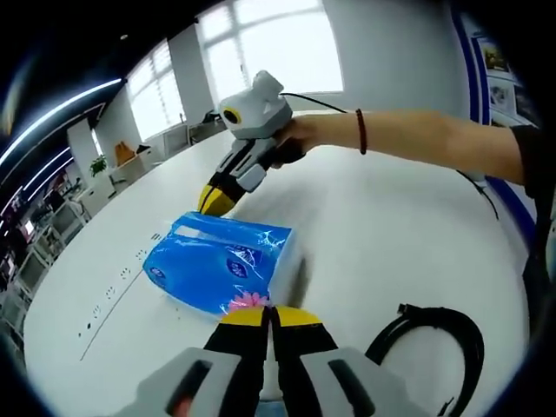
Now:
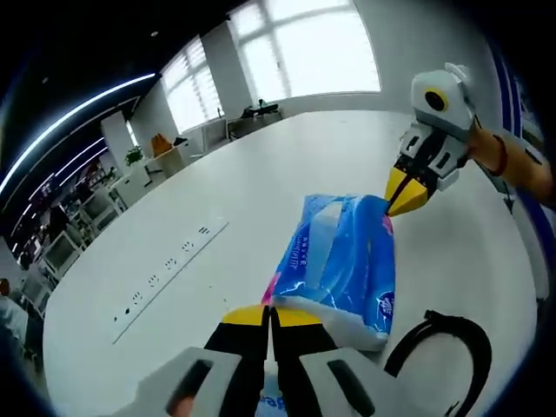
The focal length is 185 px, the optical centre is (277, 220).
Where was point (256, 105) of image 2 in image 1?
[217, 109]
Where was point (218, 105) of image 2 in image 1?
[181, 110]
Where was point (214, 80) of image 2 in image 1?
[177, 84]
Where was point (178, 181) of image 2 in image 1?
[136, 189]
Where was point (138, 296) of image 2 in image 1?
[97, 309]
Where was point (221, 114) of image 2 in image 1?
[183, 119]
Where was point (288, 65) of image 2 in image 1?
[251, 68]
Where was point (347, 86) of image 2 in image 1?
[309, 87]
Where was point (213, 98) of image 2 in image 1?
[176, 103]
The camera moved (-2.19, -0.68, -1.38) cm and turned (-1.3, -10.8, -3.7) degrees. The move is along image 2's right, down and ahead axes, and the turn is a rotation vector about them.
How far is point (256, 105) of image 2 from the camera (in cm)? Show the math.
Match in image 1: (217, 109)
Lens distortion: too large to triangulate
Depth by eye ≈ 244.1 cm
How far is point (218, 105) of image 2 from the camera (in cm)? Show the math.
Match in image 1: (181, 110)
Lens distortion: too large to triangulate
Depth by eye ≈ 287.4 cm
